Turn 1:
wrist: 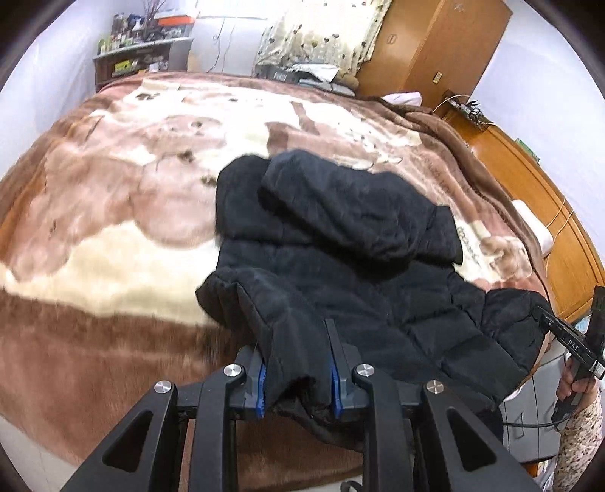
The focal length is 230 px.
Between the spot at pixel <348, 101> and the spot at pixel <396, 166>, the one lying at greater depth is the spot at pixel <348, 101>.
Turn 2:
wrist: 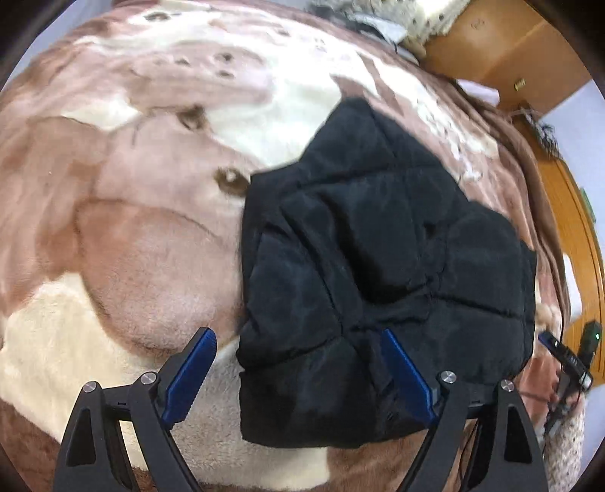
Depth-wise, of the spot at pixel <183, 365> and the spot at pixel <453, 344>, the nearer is the spot at pixel <183, 365>.
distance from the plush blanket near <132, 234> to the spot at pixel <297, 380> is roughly one hundred seventy-eight millimetres
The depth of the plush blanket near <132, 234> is one hundred sixty-four millimetres.
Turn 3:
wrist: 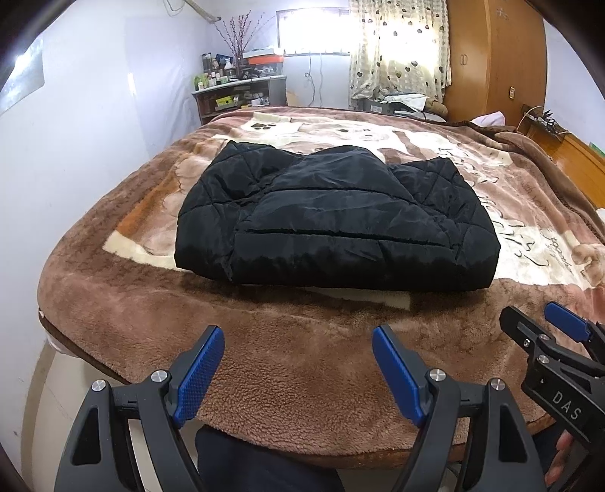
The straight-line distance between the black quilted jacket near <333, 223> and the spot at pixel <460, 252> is one hundred eighty-six millimetres.
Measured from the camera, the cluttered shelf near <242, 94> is one thousand five hundred eighty millimetres away.
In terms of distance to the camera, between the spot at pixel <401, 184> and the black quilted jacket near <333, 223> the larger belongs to the spot at pixel <401, 184>.
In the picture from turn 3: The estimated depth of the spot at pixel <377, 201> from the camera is two hundred ninety-three millimetres.
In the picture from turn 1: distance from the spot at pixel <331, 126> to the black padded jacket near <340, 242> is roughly six hundred thirty-six millimetres
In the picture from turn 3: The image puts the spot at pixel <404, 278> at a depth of two hundred eighty millimetres.
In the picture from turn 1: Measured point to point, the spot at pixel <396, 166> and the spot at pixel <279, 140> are three hundred ninety-seven millimetres apart.
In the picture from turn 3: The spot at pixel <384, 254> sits two hundred seventy-three millimetres from the camera.
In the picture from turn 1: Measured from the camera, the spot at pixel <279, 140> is five hundred fifty-nine millimetres away.
